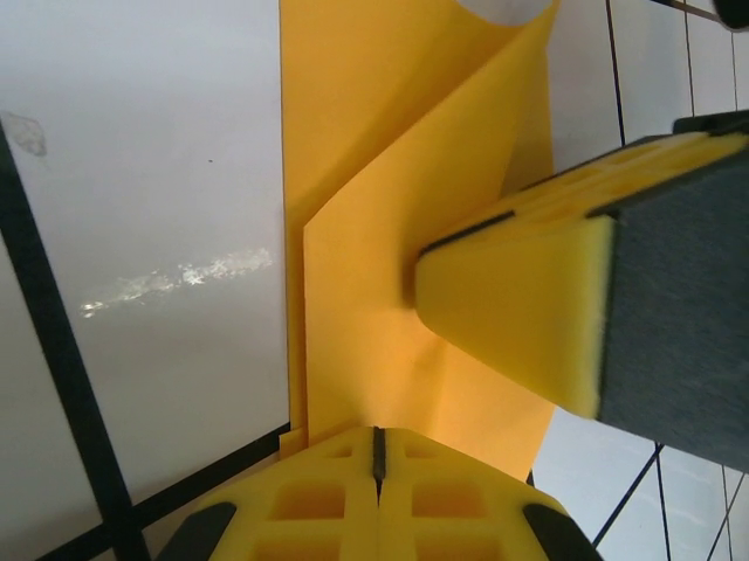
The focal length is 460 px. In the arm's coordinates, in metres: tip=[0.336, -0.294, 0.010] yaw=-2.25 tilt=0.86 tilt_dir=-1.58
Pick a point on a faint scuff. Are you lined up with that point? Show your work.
Faint scuff: at (238, 263)
Spot straight below the gripper: (365, 446)
Offset right in the image ≈ -0.028 m
Offset up in the image ≈ 0.036 m
Image right, in the arm's axes = (cos(yaw), sin(yaw)) = (cos(-2.25), sin(-2.25)) = (-0.628, -0.778)
Image up, in the arm's axes = (-sin(yaw), cos(yaw)) = (0.778, -0.628)
Move = offset right * image right + offset up * image up = -0.028 * (-0.628, -0.778) + 0.036 * (0.778, -0.628) = (0.046, -0.001) m
Goal = tip + move = (0.336, -0.294) + (0.046, -0.001) = (0.382, -0.295) m
Length of the move = sqrt(0.046^2 + (-0.001)^2) = 0.046 m
Lined up (within 0.02 m)? 0.046 >= 0.02, so no
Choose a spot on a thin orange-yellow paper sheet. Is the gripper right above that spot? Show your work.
Thin orange-yellow paper sheet: at (417, 99)
Spot straight below the gripper: (365, 446)
Offset right in the image ≈ 0.015 m
Offset up in the image ≈ 0.077 m
Image right, in the arm's axes = (cos(yaw), sin(yaw)) = (cos(-2.25), sin(-2.25)) = (-0.628, -0.778)
Image up, in the arm's axes = (-sin(yaw), cos(yaw)) = (0.778, -0.628)
Move = offset right * image right + offset up * image up = 0.015 * (-0.628, -0.778) + 0.077 * (0.778, -0.628) = (0.050, -0.060) m
Goal = tip + move = (0.336, -0.294) + (0.050, -0.060) = (0.386, -0.354) m
Length of the move = sqrt(0.050^2 + (-0.060)^2) = 0.078 m
Lined up (within 0.02 m)? 0.078 >= 0.02, so no
